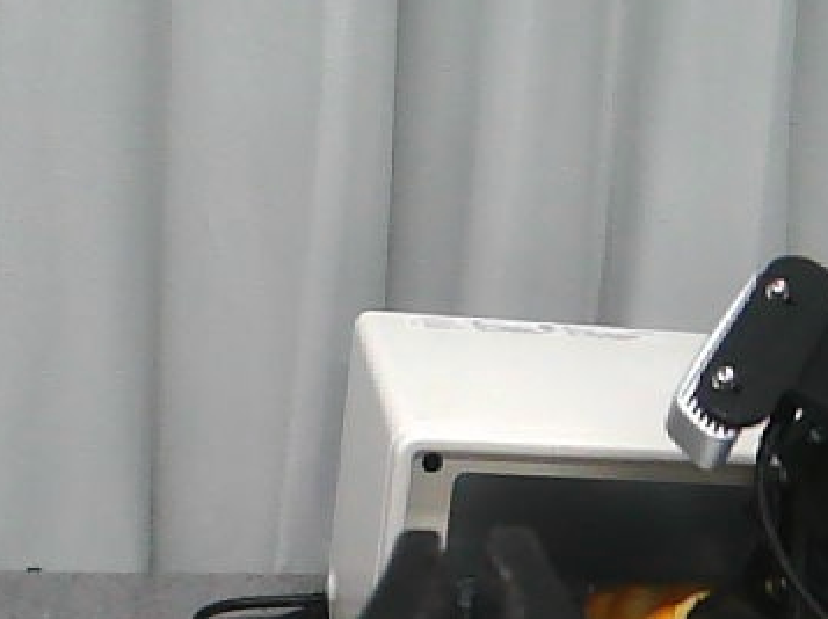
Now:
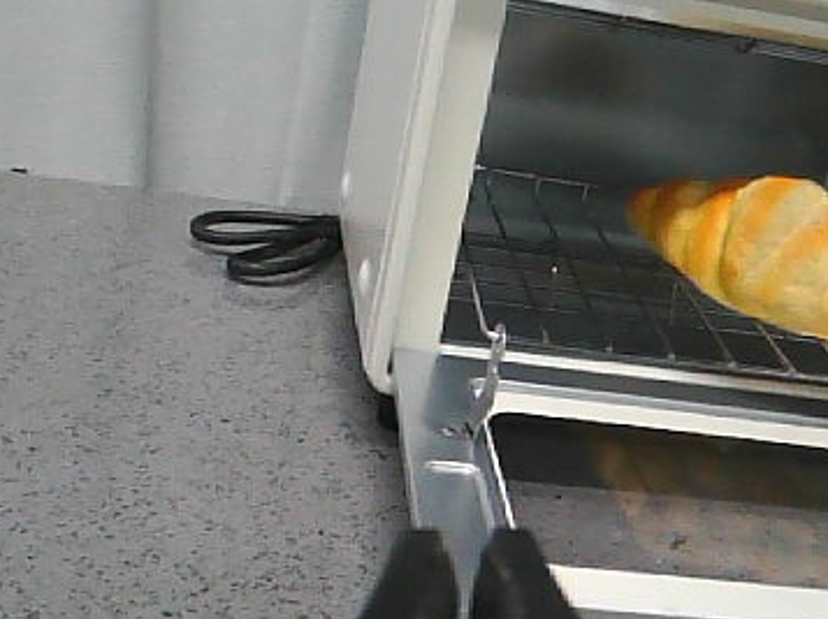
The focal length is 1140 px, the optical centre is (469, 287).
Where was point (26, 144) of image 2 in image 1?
[40, 543]
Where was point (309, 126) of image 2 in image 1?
[299, 497]
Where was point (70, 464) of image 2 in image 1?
out of view
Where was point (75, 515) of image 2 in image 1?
out of view
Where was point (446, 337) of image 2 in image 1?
out of view
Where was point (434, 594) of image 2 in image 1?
on the gripper
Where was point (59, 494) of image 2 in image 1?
out of view
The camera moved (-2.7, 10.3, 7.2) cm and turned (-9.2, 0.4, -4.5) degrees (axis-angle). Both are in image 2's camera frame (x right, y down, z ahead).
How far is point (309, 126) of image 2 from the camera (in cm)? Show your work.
Same point in image 1: (299, 497)
Lens distortion: small
Without the rotation = (299, 497) rotated by (9.2, -0.4, 4.5) degrees = (285, 298)
Disparity in y = 298 − 126 = 172 px
Pixels from centre = 298 − 287 = 11 px
Depth = (focal length × move down − pixels from centre × move ahead) ÷ disparity = (1140 × 10.3 − 11 × 7.2) ÷ 172 = (11742 − 79.2) ÷ 172 = 11662.8 ÷ 172 = 67.8 cm
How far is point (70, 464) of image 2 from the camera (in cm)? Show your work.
Same point in image 1: out of view, so can't triangulate
Depth by eye ≈ 39.9 cm
